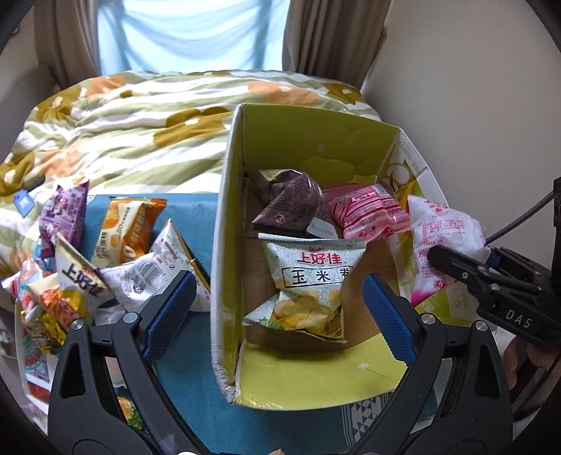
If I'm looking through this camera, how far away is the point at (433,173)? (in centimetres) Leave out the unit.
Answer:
69.9
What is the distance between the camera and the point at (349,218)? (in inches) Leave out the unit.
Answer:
10.1
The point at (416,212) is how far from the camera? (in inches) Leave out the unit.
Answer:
6.8
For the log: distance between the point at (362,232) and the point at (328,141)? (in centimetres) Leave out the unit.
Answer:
14.0
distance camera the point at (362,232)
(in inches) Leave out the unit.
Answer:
9.4
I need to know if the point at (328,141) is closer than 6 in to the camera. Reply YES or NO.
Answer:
NO
